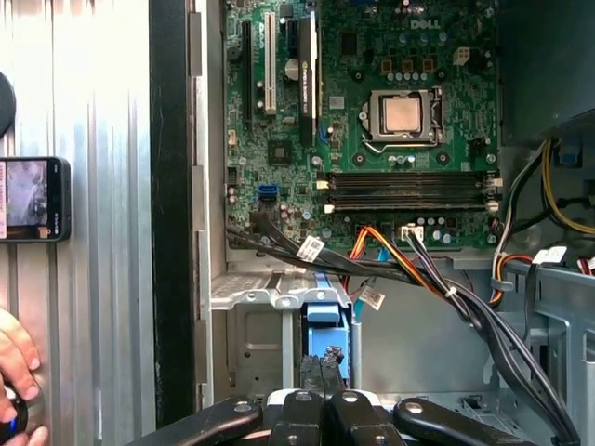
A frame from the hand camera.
What distance separates the phone at 33,211 from the motherboard at 371,120?
(a) 32.1 cm
(b) 143.9 cm
(c) 87.3 cm
(d) 52.9 cm
a
Depth estimate for the phone at 33,211, please.
(a) 33.7 cm
(b) 17.6 cm
a
please estimate depth for the motherboard at 371,120
(a) 64.1 cm
(b) 249.7 cm
(c) 126.5 cm
(d) 32.5 cm
d
I need the actual distance from the spot at pixel 398,75 to the spot at pixel 67,309, not the on-screen one.
(a) 37.7 cm
(b) 22.0 cm
a
What is the depth value of the spot at pixel 58,385?
(a) 20.3 cm
(b) 35.3 cm
b
Checking: how far is the spot at pixel 131,319 from my camera right now?
(a) 35.0 cm
(b) 59.5 cm
a
does the spot at pixel 517,186 exceed 20 cm in distance from the camera
(a) Yes
(b) No
a
Let me know whether the spot at pixel 380,40 is farther from the camera than 70 cm.
(a) Yes
(b) No
b
